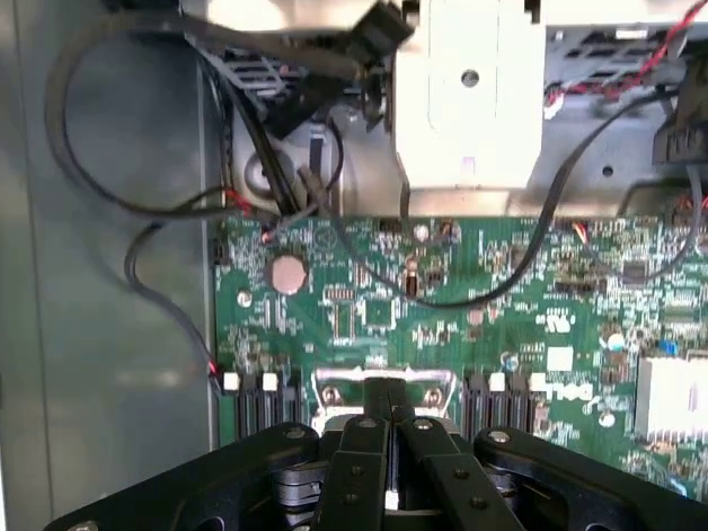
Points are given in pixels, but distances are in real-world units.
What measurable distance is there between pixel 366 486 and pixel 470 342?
171mm

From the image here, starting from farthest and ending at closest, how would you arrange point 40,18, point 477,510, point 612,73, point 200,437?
point 200,437 > point 612,73 > point 40,18 > point 477,510

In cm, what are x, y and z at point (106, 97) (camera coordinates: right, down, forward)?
(-8.7, -5.9, 15.5)

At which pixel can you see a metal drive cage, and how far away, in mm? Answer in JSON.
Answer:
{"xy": [470, 97], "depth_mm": 148}

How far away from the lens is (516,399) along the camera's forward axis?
9.30 inches

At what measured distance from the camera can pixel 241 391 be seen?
239 mm

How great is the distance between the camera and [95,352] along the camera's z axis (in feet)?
0.470

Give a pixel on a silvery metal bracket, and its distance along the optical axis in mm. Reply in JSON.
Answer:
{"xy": [329, 390], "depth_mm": 246}

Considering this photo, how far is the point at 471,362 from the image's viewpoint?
240mm

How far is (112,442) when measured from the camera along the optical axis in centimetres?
15.2

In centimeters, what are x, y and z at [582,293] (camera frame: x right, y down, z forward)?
(11.9, 1.5, 23.1)

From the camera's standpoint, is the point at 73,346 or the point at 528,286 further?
the point at 528,286

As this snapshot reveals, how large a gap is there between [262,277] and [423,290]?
8.8 centimetres

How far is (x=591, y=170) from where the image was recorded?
0.242 metres

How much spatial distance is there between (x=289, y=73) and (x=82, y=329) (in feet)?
0.439

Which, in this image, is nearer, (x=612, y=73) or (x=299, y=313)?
(x=612, y=73)

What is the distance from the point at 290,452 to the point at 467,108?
11.8 centimetres

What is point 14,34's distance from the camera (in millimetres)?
117

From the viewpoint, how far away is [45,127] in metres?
0.114
